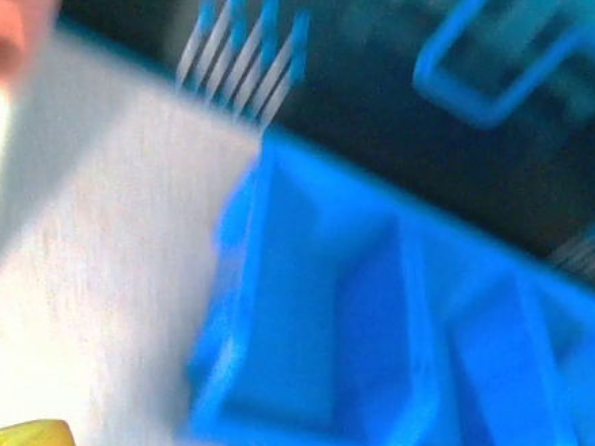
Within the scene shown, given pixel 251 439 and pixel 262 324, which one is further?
pixel 262 324

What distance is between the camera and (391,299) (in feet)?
1.48

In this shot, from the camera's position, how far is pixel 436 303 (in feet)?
1.93

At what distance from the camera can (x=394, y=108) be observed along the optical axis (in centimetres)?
63.7

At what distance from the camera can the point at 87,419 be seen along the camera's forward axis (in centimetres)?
36.3

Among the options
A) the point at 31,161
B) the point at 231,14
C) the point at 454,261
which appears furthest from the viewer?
the point at 231,14

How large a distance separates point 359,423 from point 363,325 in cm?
9.0

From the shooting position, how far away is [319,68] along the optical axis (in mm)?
610

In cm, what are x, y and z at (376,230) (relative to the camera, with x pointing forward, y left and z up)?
(50.3, -7.6, -0.7)

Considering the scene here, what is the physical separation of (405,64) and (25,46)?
1.409 feet

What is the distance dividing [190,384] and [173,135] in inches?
10.78

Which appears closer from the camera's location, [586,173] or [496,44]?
[496,44]

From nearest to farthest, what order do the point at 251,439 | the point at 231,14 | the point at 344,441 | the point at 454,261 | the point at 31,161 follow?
the point at 251,439
the point at 344,441
the point at 31,161
the point at 454,261
the point at 231,14

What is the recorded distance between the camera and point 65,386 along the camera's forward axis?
36.9cm

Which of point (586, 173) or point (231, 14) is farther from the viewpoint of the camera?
point (586, 173)

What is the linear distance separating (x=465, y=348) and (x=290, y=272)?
213mm

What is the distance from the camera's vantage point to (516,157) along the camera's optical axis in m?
0.67

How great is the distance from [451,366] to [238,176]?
1.020 feet

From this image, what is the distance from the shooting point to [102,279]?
17.02 inches

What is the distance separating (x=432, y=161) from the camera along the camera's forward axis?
2.259ft

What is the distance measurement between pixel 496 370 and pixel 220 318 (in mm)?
297

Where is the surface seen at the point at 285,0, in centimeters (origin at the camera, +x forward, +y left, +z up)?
(56.1, 1.1, 22.9)

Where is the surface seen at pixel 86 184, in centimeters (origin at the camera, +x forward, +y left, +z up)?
(48.1, 18.6, 3.4)
